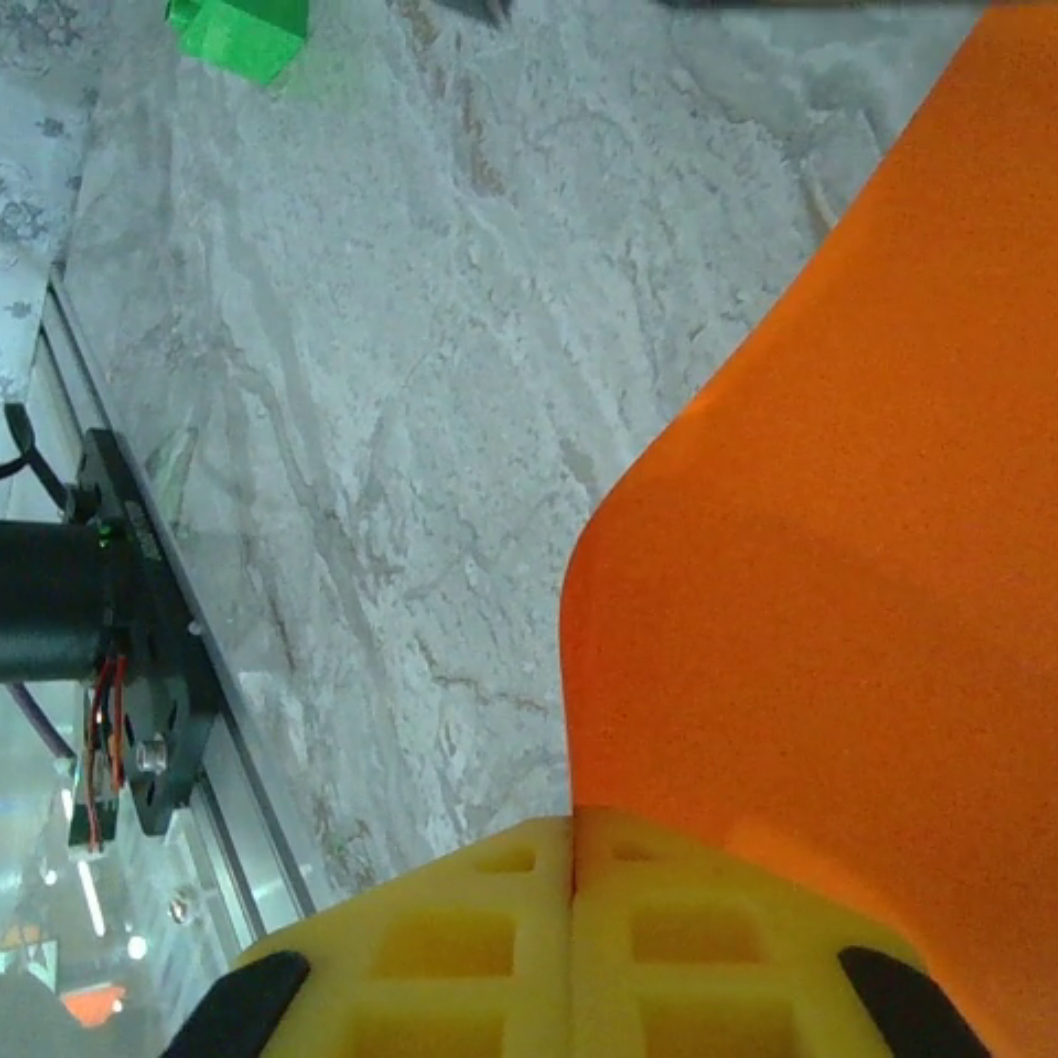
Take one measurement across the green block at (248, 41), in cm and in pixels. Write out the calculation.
Physical span ≈ 3.6 cm
Opposite edges: (181, 41), (303, 41)
Span in pixels = 303 - 181 = 122 px
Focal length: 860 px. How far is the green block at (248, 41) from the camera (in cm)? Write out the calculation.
Depth = focal length · physical span / span in pixels = 860 · 3.6 / 122 = 25.4 cm
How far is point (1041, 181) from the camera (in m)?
0.09
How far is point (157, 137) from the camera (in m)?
0.38
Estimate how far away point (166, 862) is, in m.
0.31
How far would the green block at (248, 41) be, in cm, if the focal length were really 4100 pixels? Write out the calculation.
Depth = focal length · physical span / span in pixels = 4100 · 3.6 / 122 = 121.0 cm
